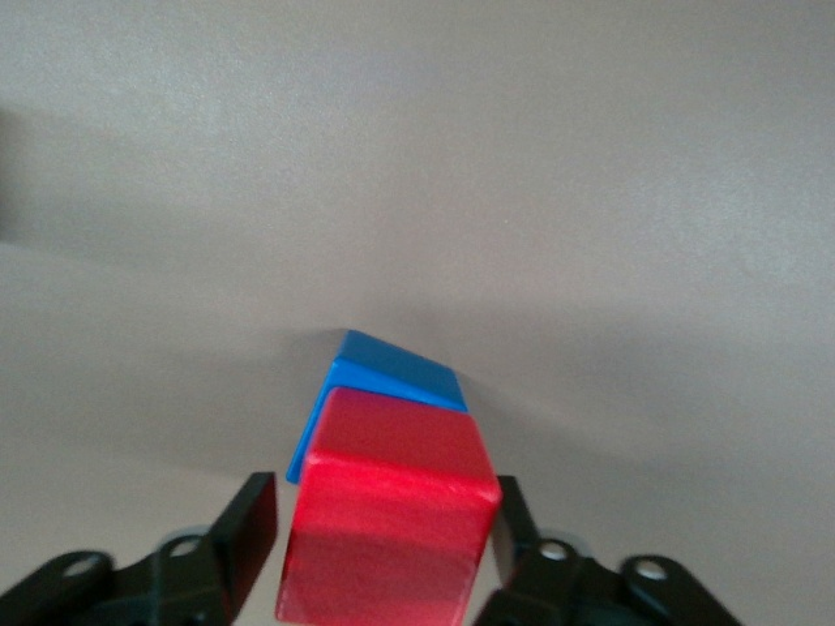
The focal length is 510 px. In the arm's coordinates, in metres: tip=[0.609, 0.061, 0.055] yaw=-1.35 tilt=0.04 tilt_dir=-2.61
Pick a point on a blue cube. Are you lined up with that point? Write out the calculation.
Blue cube: pixel (390, 380)
Going straight down, the gripper lands at: (387, 498)
Error right in the picture ≈ 0.001 m
Error up in the picture ≈ 0.035 m
Picture right, in the arm's axes = (cos(yaw), sin(yaw)) = (cos(-1.35), sin(-1.35)) = (0.219, -0.976)
Picture up, in the arm's axes = (-sin(yaw), cos(yaw)) = (0.976, 0.219)
Move = error right × picture right + error up × picture up = 0.001 × (0.219, -0.976) + 0.035 × (0.976, 0.219) = (0.034, 0.007) m
New position = tip + move = (0.609, 0.061) + (0.034, 0.007) = (0.643, 0.068) m
Length of the move = √(0.034² + 0.007²) = 0.035 m
Lined up (within 0.02 m)? 0.035 ≥ 0.02, so no
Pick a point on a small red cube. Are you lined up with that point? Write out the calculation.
Small red cube: pixel (388, 521)
Going straight down, the gripper lands at: (387, 498)
Error right in the picture ≈ 0.002 m
Error up in the picture ≈ 0.014 m (measured in the arm's xy plane; from this camera angle, the point appears below the landing spot)
Picture right, in the arm's axes = (cos(yaw), sin(yaw)) = (cos(-1.35), sin(-1.35)) = (0.219, -0.976)
Picture up, in the arm's axes = (-sin(yaw), cos(yaw)) = (0.976, 0.219)
Move = error right × picture right + error up × picture up = 0.002 × (0.219, -0.976) + 0.014 × (0.976, 0.219) = (0.014, 0.001) m
New position = tip + move = (0.609, 0.061) + (0.014, 0.001) = (0.623, 0.062) m
Length of the move = √(0.014² + 0.001²) = 0.014 m
Lined up (within 0.02 m)? 0.014 < 0.02, so yes
